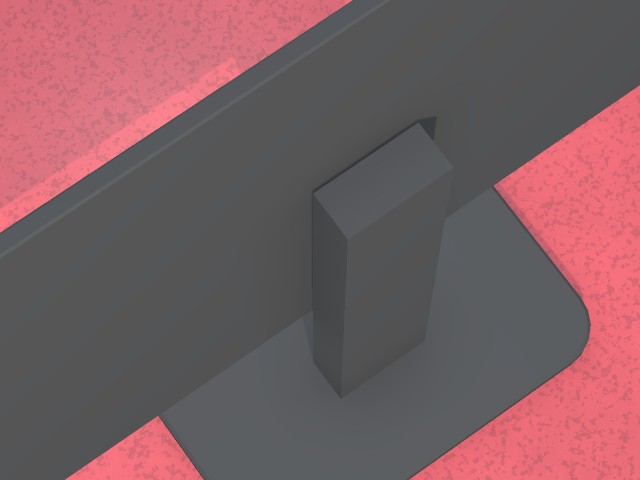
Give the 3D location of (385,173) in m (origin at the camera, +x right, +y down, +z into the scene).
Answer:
(0.028, -0.028, 0.992)

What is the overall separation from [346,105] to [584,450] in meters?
0.380

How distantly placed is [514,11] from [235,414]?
35.6cm

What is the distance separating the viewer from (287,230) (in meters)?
1.016

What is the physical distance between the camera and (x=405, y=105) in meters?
0.972

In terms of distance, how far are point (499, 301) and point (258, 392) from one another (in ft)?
0.451

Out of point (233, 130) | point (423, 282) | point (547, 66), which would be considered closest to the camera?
point (233, 130)

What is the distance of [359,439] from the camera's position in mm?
1232

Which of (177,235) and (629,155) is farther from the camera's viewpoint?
(629,155)

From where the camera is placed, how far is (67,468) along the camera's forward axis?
1.117 metres

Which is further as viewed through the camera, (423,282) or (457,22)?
(423,282)

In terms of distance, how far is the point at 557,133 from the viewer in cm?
117.2

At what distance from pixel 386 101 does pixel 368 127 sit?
19mm

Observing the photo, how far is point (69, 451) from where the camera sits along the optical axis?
3.589ft

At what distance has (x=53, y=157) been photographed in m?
1.291

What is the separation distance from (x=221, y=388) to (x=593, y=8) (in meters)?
0.327

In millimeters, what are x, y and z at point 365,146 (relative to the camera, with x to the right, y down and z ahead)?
(19, -39, 985)

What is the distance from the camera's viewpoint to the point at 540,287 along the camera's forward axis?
1.258m

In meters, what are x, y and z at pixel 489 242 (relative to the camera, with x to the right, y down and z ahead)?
(0.091, 0.001, 1.266)

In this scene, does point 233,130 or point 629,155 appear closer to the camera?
point 233,130

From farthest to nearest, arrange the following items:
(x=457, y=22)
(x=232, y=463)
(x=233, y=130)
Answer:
(x=232, y=463)
(x=457, y=22)
(x=233, y=130)

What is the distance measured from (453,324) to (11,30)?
0.299 meters

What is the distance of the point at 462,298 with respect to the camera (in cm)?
125.6
